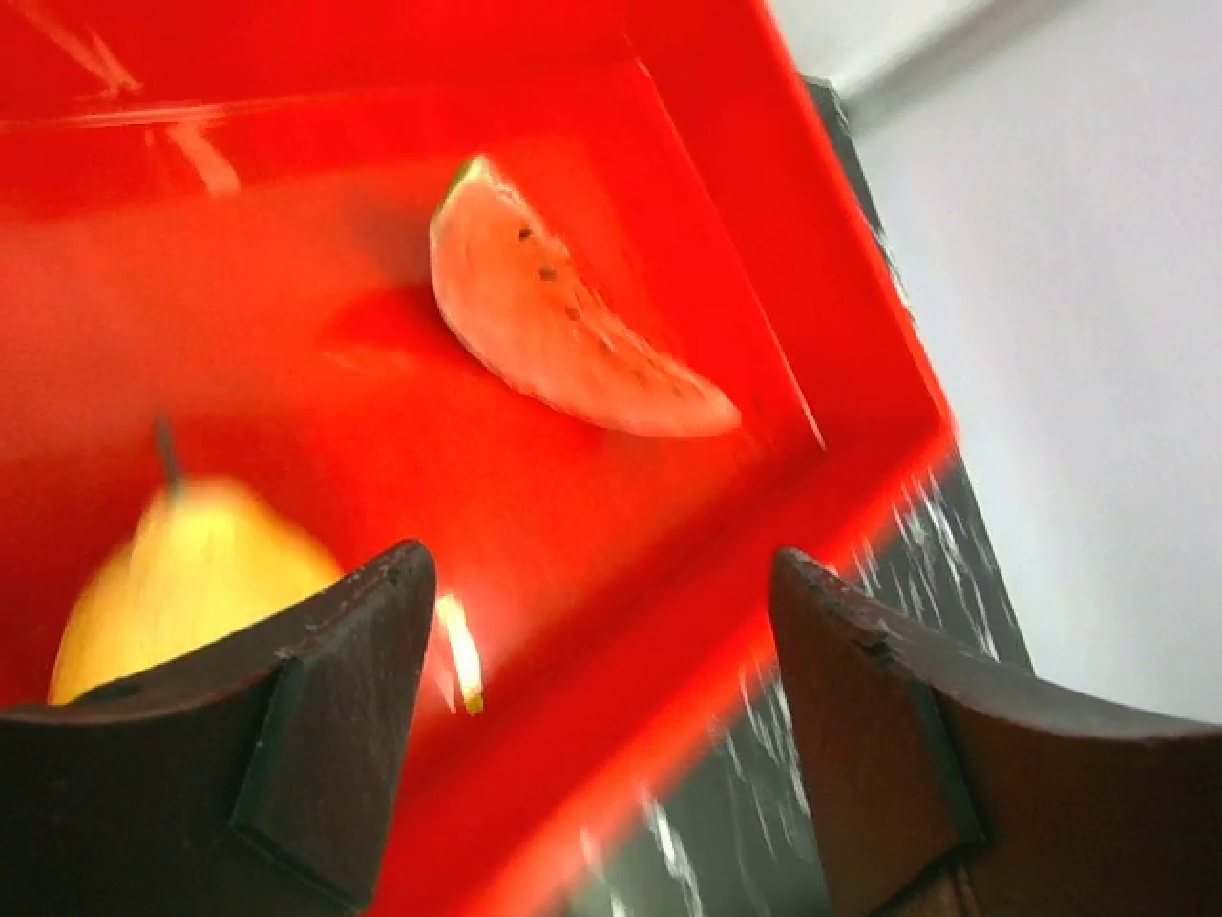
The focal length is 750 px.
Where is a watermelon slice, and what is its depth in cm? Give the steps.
Pixel: (516, 300)
Opposite edges: (435, 212), (659, 434)
Apparent span = √((659 - 435)² + (434 - 212)²) = 315 px
True span ≈ 12.0 cm
Depth = focal length · true span / apparent span = 750 · 12.0 / 315 = 28.6 cm
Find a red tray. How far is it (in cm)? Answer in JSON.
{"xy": [226, 170], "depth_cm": 27.0}
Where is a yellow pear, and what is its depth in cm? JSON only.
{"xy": [210, 564], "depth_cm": 19.0}
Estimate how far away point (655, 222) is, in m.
0.408
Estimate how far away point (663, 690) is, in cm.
25.6
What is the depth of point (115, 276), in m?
0.241
